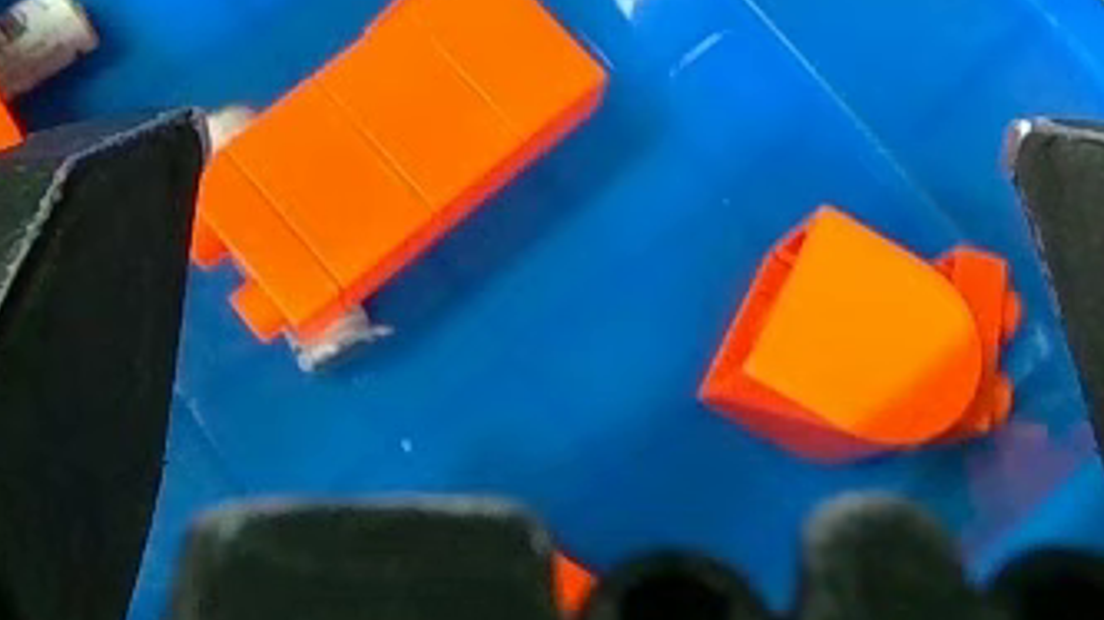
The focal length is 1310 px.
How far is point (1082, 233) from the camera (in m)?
0.093
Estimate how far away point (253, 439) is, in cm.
19.9
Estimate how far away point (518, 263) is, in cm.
21.3
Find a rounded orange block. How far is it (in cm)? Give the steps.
Pixel: (857, 336)
Endpoints: (838, 457), (899, 244)
Apparent size = sqrt((899 - 838)**2 + (457 - 244)**2) = 222 px
True size ~ 3.2 cm
Distance = focal length * true size / apparent size = 1310 * 3.2 / 222 = 18.9 cm
